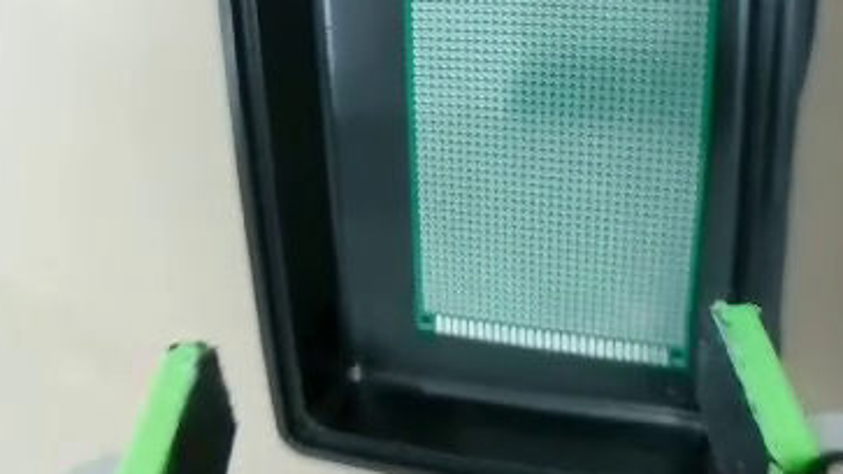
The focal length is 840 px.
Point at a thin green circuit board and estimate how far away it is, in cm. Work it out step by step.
Position in the image: (558, 31)
Endpoints: (412, 136), (709, 143)
Span in pixels = √((709 − 412)² + (143 − 136)²) = 297 px
Real span ≈ 7.8 cm
Distance from the camera = focal length × real span ÷ span in pixels = 840 × 7.8 ÷ 297 = 22.1 cm
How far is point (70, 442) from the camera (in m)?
0.316
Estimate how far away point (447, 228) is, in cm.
23.0
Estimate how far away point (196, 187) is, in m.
0.254
